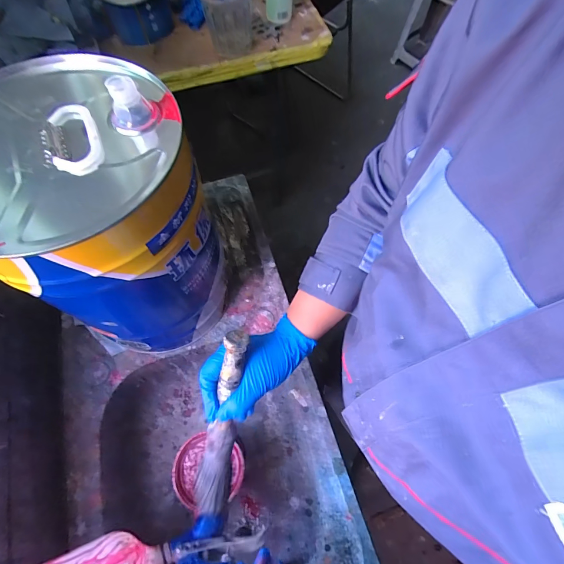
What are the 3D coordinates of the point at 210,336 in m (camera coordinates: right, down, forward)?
(-0.126, 0.095, 0.582)

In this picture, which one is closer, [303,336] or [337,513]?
[303,336]

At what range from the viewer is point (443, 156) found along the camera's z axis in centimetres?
23.1

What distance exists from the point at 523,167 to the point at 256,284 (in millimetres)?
487

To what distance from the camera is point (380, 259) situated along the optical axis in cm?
29.9

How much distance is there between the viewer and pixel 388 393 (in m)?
0.250

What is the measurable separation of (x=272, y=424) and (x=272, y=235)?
1.028 m

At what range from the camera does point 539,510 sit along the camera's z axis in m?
0.175

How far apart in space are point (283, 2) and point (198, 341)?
0.736 m

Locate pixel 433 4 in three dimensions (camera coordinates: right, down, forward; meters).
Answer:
(0.742, -1.354, 1.579)

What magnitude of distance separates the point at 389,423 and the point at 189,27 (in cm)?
94.4

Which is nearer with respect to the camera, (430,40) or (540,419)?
(540,419)

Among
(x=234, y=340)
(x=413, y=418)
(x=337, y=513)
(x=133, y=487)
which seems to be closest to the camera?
(x=413, y=418)

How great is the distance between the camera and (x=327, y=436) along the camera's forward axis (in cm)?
50.1

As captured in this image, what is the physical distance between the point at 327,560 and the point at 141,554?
251 millimetres

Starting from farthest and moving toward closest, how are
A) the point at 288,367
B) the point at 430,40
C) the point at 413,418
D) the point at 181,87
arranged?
the point at 430,40 > the point at 181,87 > the point at 288,367 > the point at 413,418

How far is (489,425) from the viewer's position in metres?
0.205

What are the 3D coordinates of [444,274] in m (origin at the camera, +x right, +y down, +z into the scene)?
(0.112, -0.005, 0.225)

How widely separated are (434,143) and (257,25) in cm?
71.5

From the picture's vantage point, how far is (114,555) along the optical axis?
0.333m

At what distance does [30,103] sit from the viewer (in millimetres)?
355

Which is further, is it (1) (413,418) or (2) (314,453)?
(2) (314,453)

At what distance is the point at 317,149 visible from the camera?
1.592 m
